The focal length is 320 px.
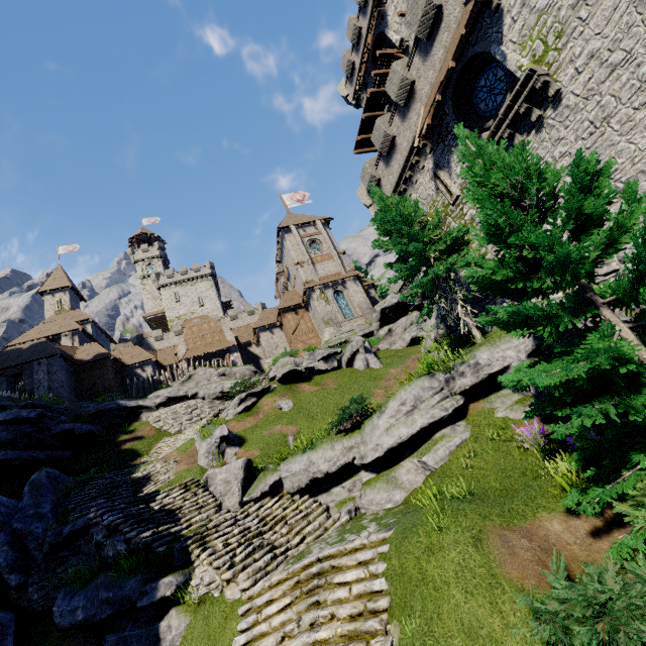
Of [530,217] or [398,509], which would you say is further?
[398,509]

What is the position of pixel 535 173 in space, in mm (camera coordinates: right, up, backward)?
(3728, 2630, -5668)

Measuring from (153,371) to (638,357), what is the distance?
126ft

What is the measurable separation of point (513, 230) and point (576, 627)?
5.38m

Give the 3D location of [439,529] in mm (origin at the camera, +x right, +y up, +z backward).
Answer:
(2133, -3777, -5910)

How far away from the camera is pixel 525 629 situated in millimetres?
4246

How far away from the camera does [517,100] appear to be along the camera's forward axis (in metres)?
12.5

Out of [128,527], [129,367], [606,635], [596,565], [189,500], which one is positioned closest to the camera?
[606,635]

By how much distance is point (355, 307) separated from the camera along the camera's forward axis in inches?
1393

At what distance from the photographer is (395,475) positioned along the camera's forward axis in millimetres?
9961

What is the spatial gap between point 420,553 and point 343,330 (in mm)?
26224

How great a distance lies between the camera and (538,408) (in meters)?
5.94

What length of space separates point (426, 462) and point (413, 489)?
963 millimetres

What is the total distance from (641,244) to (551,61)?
1185 centimetres

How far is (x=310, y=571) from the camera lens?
24.6 ft

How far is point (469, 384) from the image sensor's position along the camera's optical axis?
9992 mm

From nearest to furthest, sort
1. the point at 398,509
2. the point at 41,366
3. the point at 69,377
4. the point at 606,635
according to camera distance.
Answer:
the point at 606,635
the point at 398,509
the point at 41,366
the point at 69,377

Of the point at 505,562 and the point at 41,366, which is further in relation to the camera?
the point at 41,366

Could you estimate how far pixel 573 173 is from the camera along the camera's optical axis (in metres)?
5.36

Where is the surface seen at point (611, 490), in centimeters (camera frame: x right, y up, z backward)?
(405, -235, -454)

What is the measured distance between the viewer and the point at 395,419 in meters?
10.3

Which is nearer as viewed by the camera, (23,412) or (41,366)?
(23,412)

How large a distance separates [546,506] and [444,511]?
5.74ft
